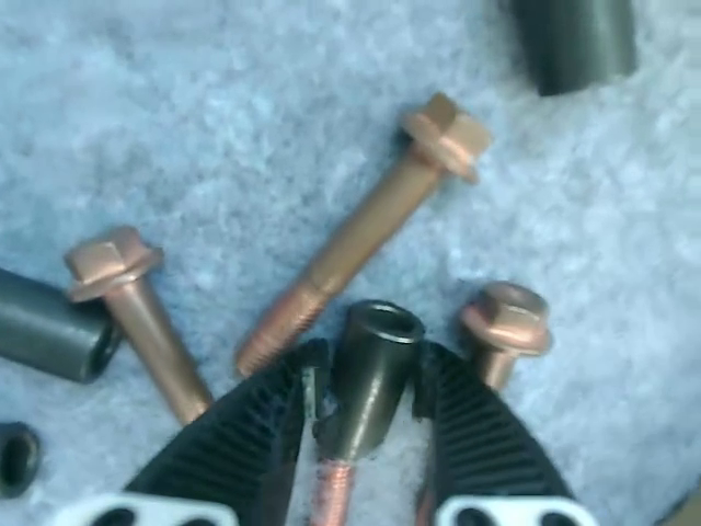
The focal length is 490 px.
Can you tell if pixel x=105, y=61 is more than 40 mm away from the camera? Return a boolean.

true

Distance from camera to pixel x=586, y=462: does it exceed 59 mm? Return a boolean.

true

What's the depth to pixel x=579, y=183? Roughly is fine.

108 mm

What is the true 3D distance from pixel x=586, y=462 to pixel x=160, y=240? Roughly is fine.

121 mm

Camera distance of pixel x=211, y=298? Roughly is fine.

115 mm

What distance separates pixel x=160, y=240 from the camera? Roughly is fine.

110 mm

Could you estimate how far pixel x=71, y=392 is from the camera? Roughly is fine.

122 mm

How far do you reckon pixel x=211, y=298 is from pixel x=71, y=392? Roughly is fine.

44 mm

